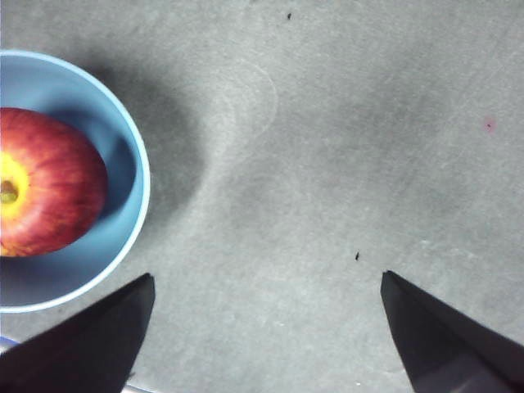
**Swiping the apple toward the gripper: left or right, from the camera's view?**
Right

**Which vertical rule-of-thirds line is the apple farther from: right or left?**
Right

